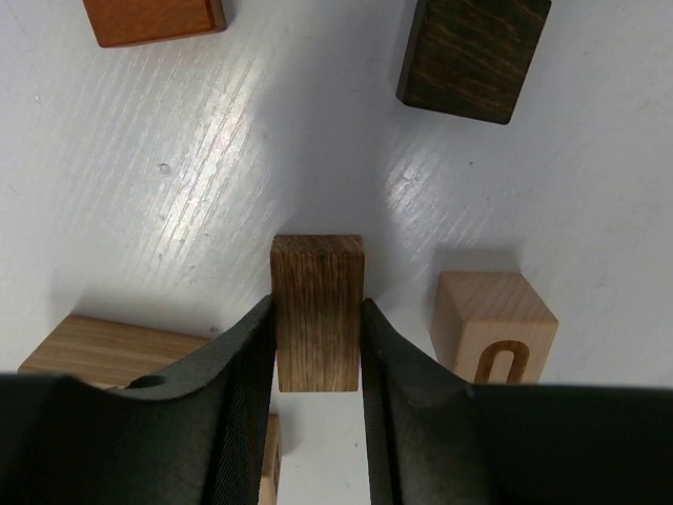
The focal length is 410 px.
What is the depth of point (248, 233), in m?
0.139
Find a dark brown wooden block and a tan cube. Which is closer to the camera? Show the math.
Dark brown wooden block: pixel (470, 49), depth ≈ 10.0 cm
Tan cube: pixel (494, 328), depth ≈ 12.3 cm
Compare the depths: 10.0 < 12.3
Closer to the camera: dark brown wooden block
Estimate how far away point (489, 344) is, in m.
0.125
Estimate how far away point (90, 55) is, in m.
0.114
